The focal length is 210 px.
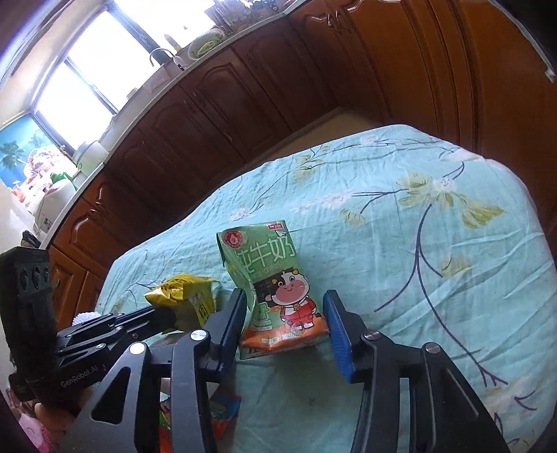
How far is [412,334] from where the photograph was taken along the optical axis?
0.091m

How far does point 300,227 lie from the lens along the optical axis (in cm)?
17.8

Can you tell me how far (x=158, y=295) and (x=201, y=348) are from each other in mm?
87

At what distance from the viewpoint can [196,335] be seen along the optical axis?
75 millimetres

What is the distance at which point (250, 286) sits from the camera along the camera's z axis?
0.384 feet

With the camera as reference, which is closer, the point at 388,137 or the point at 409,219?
the point at 409,219

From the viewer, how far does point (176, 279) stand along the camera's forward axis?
0.501ft

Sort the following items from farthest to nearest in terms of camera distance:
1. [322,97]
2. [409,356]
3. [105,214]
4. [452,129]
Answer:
[322,97]
[105,214]
[452,129]
[409,356]

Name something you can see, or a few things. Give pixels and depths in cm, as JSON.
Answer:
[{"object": "yellow wrapper", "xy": [185, 296], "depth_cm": 14.0}, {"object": "carton", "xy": [275, 289], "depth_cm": 11.7}, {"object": "red wrapper", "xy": [223, 411], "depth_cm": 11.4}]

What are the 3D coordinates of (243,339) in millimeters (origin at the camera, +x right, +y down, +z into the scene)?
(-21, 51, 101)

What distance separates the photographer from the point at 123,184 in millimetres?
1122

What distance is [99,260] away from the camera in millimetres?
750

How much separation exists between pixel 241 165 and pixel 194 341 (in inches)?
53.96

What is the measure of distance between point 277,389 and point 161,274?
235 millimetres

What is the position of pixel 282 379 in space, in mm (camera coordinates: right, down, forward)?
(0, 89, 115)

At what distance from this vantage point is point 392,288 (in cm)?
11.2

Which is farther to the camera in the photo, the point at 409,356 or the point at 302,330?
the point at 302,330

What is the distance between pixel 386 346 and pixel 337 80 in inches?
50.14
